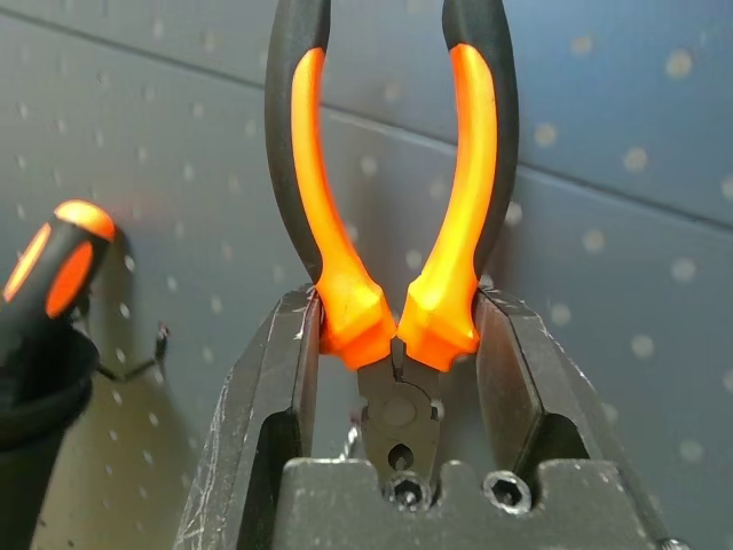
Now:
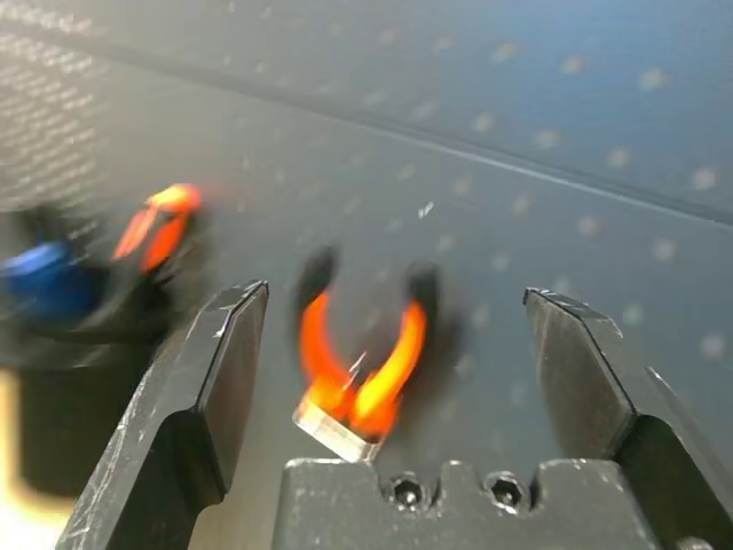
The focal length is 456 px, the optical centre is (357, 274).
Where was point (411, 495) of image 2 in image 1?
on the gripper
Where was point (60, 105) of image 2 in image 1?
out of view
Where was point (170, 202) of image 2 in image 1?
[71, 223]
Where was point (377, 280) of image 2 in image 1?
hidden
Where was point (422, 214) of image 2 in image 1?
hidden
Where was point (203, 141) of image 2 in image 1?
[119, 141]
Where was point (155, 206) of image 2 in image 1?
[48, 230]
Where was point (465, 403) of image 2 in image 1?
hidden
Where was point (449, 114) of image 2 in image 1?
hidden
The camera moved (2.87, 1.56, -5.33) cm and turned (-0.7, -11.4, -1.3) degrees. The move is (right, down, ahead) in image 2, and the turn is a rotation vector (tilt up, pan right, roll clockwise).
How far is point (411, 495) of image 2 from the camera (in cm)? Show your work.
In image 1: it moves with the camera, so can't triangulate
Depth ≈ 6.2 cm
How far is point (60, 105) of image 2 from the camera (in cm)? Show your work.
In image 1: out of view, so can't triangulate
Depth ≈ 33.5 cm
